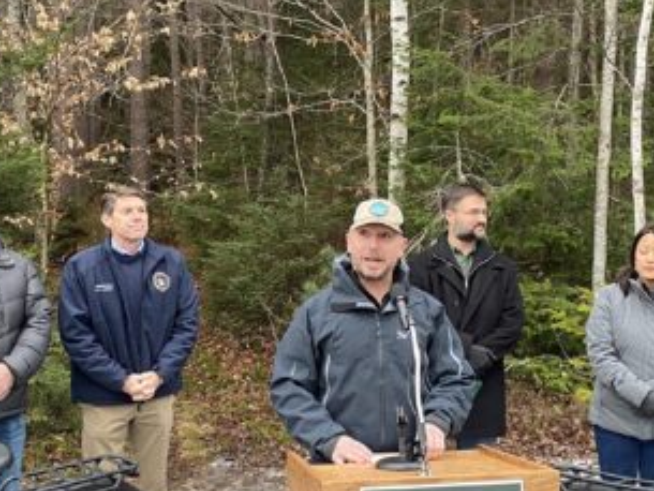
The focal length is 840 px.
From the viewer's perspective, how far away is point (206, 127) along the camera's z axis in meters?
14.6

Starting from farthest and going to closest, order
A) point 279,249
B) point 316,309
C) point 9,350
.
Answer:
point 279,249
point 9,350
point 316,309

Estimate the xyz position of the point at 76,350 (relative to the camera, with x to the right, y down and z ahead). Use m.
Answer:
(-1.29, 0.54, 4.24)

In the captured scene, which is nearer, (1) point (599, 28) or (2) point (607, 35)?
(2) point (607, 35)

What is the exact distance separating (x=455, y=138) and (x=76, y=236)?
8.57 meters

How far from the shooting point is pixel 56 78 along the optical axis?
9337mm

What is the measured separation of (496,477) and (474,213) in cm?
231

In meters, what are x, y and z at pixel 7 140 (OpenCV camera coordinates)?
(-2.78, -0.91, 7.23)

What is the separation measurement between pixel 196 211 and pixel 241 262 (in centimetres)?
239

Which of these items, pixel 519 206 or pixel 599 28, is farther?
pixel 599 28

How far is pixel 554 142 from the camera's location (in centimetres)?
866

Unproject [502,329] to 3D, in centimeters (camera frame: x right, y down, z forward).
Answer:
(98, 47, 471)

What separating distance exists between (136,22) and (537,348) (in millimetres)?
6112

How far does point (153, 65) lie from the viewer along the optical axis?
20.6 metres

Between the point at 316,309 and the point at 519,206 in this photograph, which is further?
the point at 519,206

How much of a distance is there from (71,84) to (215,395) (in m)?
4.00

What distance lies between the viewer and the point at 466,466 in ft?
8.86

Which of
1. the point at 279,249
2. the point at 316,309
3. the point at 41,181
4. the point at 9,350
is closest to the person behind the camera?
the point at 316,309

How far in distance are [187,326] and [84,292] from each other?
0.60m

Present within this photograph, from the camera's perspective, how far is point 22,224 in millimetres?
7583

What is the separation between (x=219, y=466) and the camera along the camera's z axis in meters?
7.41

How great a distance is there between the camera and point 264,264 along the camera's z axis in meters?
11.2

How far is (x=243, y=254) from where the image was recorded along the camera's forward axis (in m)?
11.2
